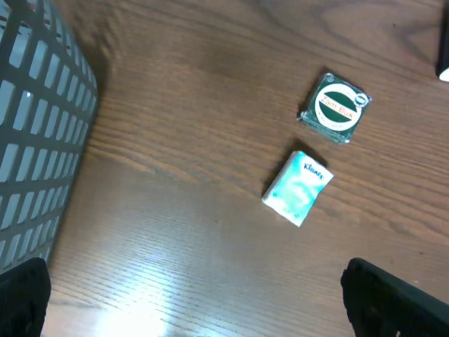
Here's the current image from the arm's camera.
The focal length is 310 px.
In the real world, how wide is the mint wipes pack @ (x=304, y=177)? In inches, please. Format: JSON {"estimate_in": 1.9}
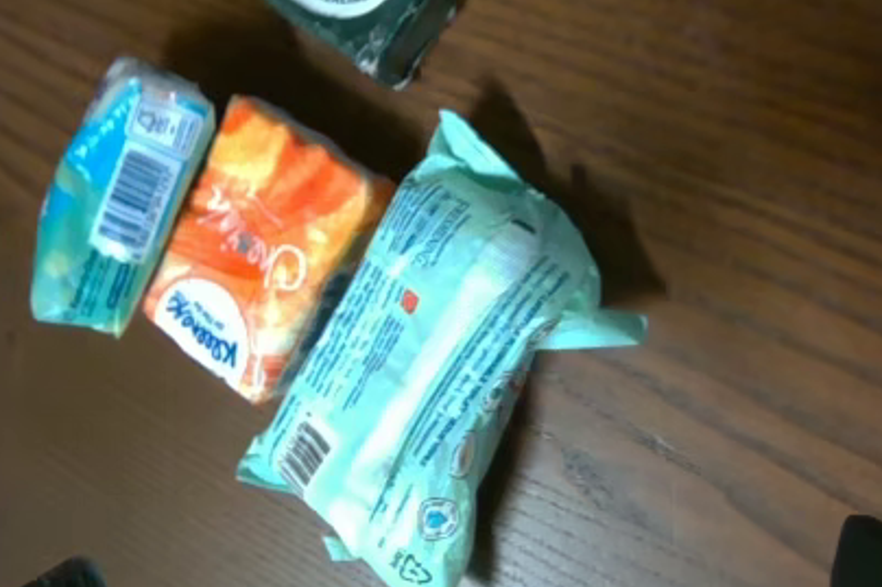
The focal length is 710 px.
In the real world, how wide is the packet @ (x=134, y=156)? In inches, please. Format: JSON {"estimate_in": 1.3}
